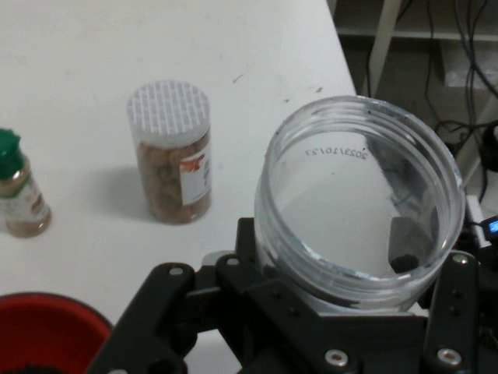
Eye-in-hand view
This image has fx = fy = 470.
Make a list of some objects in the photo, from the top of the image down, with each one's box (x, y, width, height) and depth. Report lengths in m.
1. clear plastic box: [440, 41, 58, 48], 1.502 m
2. plastic jar of nuts: [128, 80, 83, 144], 0.355 m
3. green cap spice bottle: [0, 129, 51, 109], 0.391 m
4. red bowl: [0, 293, 111, 81], 0.327 m

